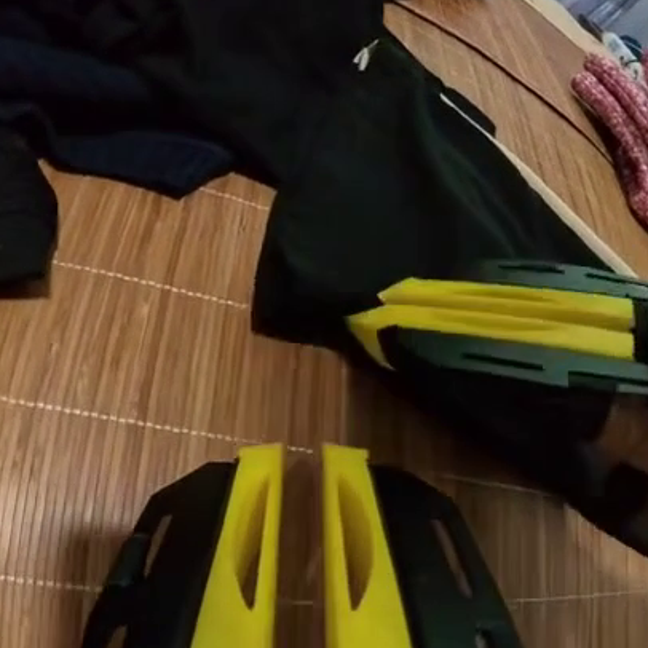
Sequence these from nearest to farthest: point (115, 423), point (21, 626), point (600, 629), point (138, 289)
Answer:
point (21, 626), point (115, 423), point (138, 289), point (600, 629)

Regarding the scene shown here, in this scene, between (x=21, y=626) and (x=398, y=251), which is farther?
(x=398, y=251)

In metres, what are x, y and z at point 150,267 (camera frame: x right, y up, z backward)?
(-0.101, 0.037, -0.258)

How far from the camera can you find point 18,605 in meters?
0.146

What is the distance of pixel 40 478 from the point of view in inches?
7.05

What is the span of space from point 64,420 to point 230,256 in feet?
0.472

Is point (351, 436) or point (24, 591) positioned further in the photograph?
point (351, 436)

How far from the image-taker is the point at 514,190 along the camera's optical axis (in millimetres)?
419

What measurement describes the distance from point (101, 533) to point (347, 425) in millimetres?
154

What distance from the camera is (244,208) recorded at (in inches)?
12.24

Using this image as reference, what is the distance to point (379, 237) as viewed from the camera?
0.328 m

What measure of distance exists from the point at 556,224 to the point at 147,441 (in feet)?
1.418

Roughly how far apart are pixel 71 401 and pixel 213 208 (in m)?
0.158

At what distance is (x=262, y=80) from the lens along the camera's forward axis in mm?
328

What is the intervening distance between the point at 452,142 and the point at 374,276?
19.7 centimetres

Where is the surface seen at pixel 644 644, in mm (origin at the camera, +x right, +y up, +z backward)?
(358, -306, -323)

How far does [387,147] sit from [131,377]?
0.949 feet

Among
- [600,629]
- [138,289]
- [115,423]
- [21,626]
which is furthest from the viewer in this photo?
[600,629]

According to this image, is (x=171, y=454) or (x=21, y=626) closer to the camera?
(x=21, y=626)

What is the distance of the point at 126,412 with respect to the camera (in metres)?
0.214

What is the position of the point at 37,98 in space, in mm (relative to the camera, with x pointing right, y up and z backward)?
(-163, 147, -227)

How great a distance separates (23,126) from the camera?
0.228m

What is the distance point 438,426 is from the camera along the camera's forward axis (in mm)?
301
